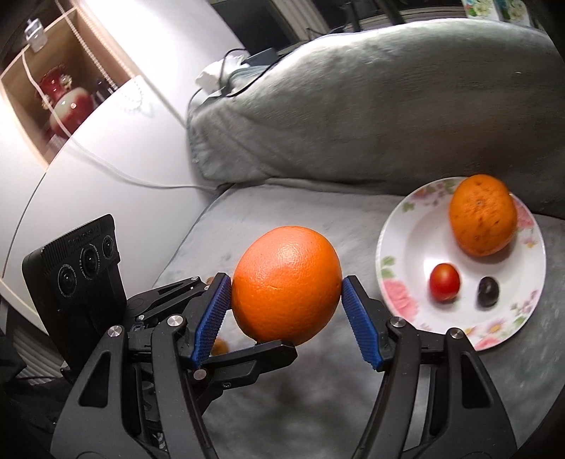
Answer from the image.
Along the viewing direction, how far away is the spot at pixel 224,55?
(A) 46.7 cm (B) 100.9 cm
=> A
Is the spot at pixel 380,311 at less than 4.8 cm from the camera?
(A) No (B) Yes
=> A
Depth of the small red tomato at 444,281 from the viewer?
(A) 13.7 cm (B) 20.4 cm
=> A
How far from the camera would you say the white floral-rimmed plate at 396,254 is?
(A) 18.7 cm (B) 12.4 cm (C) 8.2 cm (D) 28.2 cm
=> A
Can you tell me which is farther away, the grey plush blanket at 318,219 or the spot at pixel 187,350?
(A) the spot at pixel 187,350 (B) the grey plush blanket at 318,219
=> B
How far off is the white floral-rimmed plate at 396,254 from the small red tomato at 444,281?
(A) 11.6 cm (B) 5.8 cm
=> B
